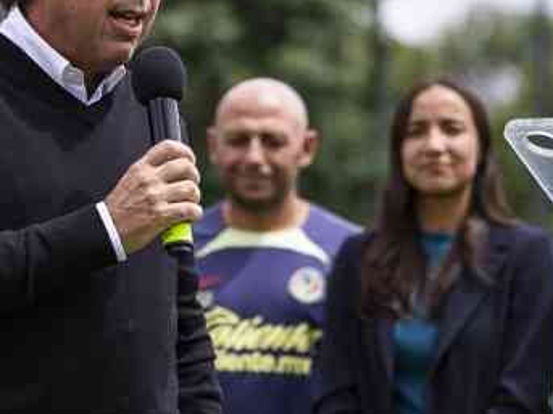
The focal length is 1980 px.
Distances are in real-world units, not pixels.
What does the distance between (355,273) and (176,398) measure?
7.61 feet

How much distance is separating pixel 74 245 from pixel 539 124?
981 mm

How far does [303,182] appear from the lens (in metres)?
29.8

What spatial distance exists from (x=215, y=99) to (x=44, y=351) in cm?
2599

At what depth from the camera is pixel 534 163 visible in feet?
12.6

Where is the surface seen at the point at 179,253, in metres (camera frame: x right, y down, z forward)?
(-0.17, 0.08, 3.50)

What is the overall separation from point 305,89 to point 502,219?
2399 cm

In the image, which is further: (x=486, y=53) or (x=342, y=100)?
(x=486, y=53)

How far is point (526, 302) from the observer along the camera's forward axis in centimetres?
573

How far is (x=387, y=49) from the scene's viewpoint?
2992 cm

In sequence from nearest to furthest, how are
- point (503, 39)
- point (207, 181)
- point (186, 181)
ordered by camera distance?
point (186, 181) → point (207, 181) → point (503, 39)

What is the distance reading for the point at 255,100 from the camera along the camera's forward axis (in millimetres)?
6256

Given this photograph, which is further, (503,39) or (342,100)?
(503,39)

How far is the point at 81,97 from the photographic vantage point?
350 centimetres

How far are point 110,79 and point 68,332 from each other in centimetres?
49

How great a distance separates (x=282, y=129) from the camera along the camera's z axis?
6236 millimetres

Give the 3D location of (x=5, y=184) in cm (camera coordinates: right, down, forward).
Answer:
(-46, -4, 335)

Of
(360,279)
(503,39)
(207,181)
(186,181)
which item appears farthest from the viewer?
(503,39)

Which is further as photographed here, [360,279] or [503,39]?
[503,39]

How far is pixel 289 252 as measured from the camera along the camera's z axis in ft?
20.6

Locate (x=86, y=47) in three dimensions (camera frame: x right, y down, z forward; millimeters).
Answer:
(-333, -280, 3466)

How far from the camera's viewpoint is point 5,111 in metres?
3.38

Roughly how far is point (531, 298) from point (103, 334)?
8.32ft
